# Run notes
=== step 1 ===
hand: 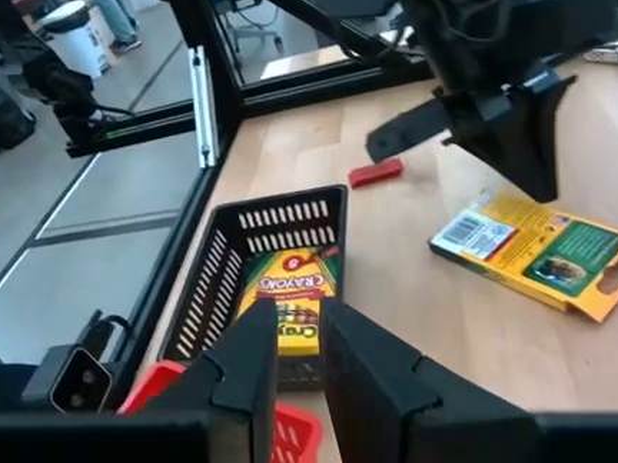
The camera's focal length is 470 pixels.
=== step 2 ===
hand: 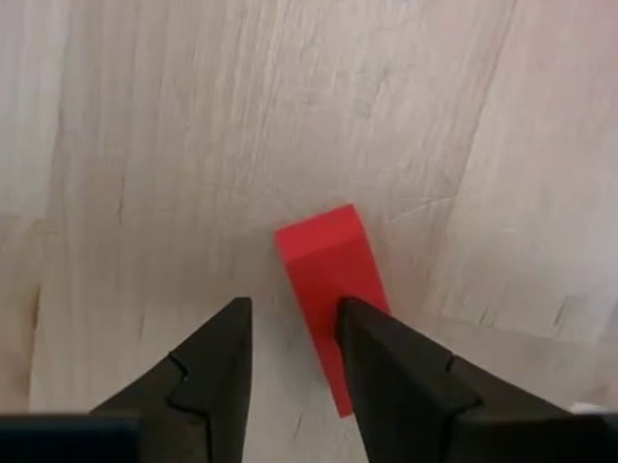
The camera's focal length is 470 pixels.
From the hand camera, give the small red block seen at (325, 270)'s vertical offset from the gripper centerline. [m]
0.013 m up
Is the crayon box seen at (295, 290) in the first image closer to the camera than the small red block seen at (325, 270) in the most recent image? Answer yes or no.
no
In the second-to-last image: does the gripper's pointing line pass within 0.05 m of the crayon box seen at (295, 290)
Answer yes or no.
no
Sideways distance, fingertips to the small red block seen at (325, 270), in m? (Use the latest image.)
0.004 m right
